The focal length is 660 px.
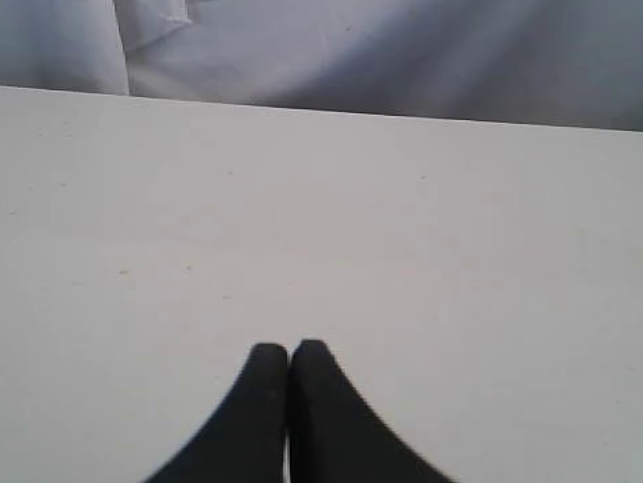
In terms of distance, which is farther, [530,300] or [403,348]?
[530,300]

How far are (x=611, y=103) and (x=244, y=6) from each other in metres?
0.49

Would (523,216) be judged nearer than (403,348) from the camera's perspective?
No

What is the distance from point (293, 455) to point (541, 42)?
2.741 feet

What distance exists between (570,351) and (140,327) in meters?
0.25

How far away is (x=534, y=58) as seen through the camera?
855 mm

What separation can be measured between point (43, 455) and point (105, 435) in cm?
2.9

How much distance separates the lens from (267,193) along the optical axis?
1.750 ft

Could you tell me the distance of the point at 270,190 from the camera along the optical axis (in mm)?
538

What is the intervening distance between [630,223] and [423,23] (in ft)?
1.33

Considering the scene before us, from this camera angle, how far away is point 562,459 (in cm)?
33.6

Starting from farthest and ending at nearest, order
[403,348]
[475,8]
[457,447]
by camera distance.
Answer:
[475,8] → [403,348] → [457,447]

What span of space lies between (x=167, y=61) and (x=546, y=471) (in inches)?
28.86

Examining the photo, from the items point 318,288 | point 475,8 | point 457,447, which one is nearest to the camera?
point 457,447

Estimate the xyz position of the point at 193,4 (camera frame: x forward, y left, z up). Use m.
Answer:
(0.844, 0.164, 0.303)

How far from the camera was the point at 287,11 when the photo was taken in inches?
32.84

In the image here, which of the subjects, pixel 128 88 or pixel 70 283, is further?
pixel 128 88

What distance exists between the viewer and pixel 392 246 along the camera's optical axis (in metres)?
0.48

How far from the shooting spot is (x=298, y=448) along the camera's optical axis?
10.0 centimetres

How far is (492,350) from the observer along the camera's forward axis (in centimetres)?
39.8

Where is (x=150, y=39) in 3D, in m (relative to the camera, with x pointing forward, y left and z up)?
(0.868, 0.226, 0.266)

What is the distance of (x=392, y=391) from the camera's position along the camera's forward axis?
1.193ft

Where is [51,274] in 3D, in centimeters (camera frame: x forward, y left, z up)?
(42.6, 17.6, -2.2)
